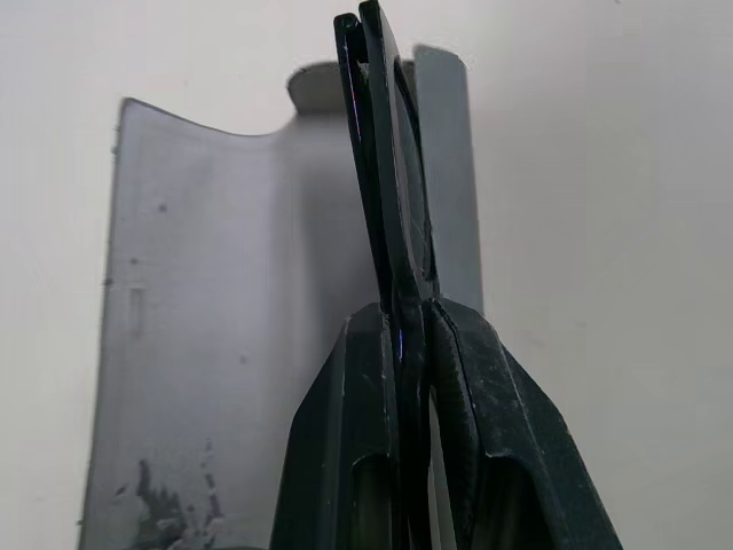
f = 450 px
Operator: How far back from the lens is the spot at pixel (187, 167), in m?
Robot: 0.176 metres
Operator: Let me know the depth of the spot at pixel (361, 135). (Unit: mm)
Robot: 89 millimetres
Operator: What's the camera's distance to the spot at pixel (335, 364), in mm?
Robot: 73 millimetres
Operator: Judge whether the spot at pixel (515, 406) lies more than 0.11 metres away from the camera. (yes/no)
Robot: no
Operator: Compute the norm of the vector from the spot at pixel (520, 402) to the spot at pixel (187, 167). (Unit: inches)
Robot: 6.2 inches
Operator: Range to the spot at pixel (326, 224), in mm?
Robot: 154 millimetres
